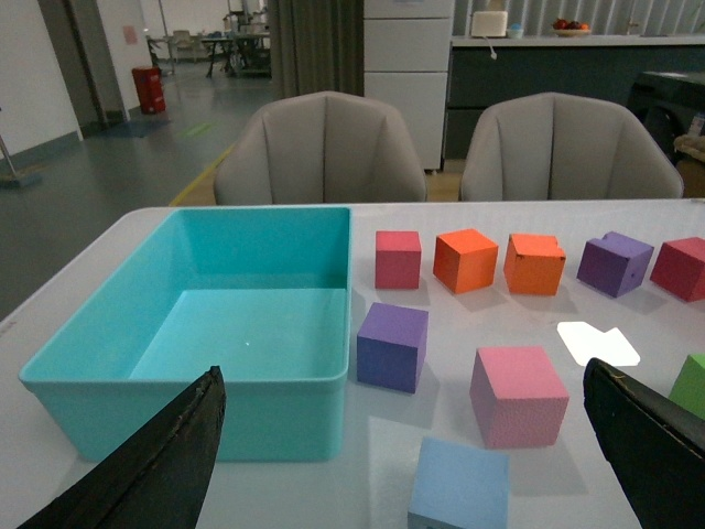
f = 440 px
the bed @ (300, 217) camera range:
can't see any bed
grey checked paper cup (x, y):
grey checked paper cup not found
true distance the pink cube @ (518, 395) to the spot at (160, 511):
0.324 metres
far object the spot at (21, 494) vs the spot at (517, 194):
the spot at (517, 194)
